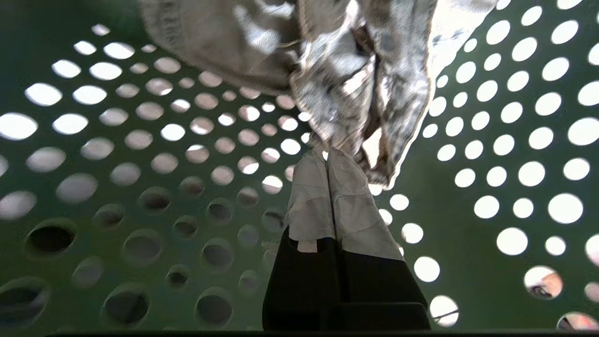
point (201, 216) depth value: 195 millimeters.
distance from camera to point (185, 146): 218 millimeters.
point (503, 195) distance from lens: 209 millimeters.
viewer distance to point (237, 118): 257 millimeters.
true distance point (503, 195) to point (387, 179): 83 millimeters.
viewer distance to point (387, 179): 254 millimeters.
viewer distance to point (371, 76): 231 millimeters.
point (442, 240) depth (from camera): 226 millimeters.
